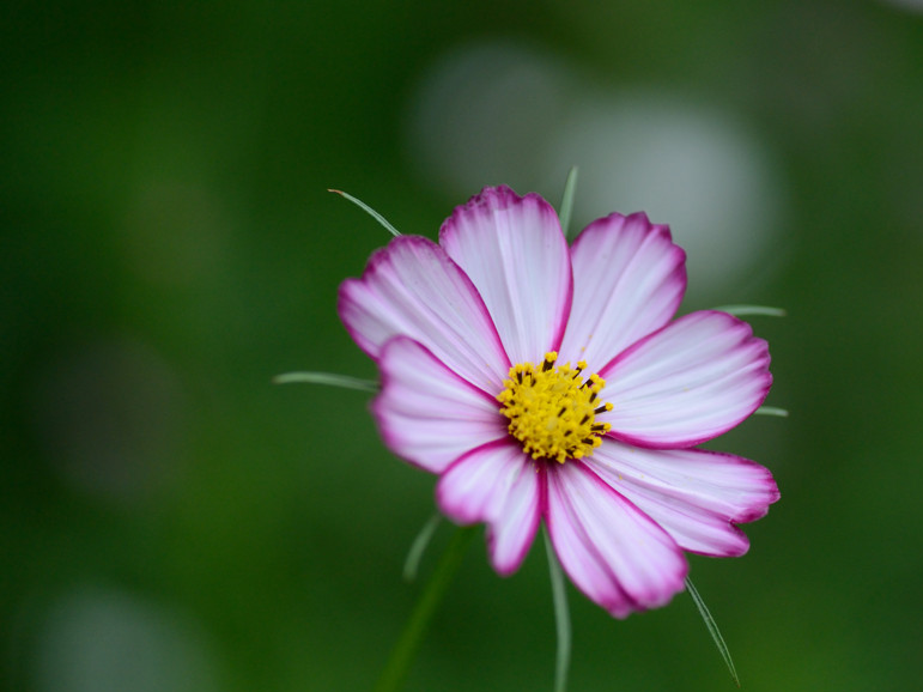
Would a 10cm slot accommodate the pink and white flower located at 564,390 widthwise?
Yes.
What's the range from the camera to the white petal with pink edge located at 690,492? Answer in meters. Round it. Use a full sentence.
The z-distance from the camera to the white petal with pink edge located at 690,492 is 0.20m.
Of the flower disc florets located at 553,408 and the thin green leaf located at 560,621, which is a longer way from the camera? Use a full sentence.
Of the flower disc florets located at 553,408 and the thin green leaf located at 560,621, the one with the larger depth is the flower disc florets.
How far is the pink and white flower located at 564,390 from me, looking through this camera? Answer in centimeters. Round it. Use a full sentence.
Along the camera's viewing axis, the pink and white flower located at 564,390 is 20cm out.
